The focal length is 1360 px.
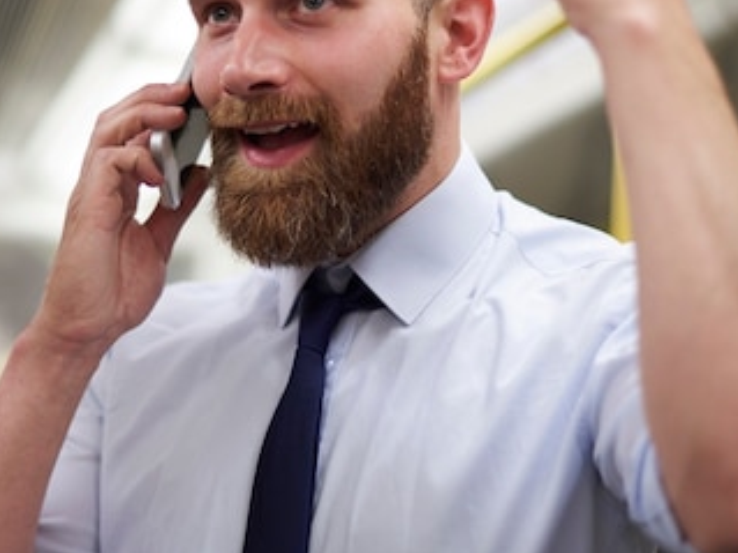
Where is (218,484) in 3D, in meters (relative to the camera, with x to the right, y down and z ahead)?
(-0.16, 0.22, 1.41)

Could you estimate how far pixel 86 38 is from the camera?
4.93 m

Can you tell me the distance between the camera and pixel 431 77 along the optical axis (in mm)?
1356

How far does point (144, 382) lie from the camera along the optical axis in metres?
1.54

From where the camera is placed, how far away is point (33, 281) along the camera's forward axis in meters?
5.73

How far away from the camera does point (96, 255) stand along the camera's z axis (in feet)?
4.39

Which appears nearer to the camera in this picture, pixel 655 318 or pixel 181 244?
pixel 655 318

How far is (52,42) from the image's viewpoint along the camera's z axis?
501cm

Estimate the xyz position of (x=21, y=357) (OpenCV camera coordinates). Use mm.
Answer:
(-344, 80, 1325)

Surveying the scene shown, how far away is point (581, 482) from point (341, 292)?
0.35m

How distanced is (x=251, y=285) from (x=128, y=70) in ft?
11.9

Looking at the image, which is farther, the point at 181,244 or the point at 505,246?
the point at 181,244

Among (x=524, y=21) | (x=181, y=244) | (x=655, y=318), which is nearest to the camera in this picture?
(x=655, y=318)

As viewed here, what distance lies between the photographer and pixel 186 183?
1.42 metres

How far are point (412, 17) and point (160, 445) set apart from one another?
54 centimetres

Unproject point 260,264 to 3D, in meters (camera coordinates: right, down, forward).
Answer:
(-0.11, -0.01, 1.33)

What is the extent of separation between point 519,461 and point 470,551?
96 millimetres

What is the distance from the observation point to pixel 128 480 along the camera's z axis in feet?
4.85

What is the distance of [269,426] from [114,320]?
0.64 feet

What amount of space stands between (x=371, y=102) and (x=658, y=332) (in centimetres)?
46

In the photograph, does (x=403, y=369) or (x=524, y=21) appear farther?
(x=524, y=21)

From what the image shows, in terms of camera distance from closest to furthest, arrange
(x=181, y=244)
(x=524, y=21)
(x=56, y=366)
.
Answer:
(x=56, y=366)
(x=524, y=21)
(x=181, y=244)

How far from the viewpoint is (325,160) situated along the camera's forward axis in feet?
4.23
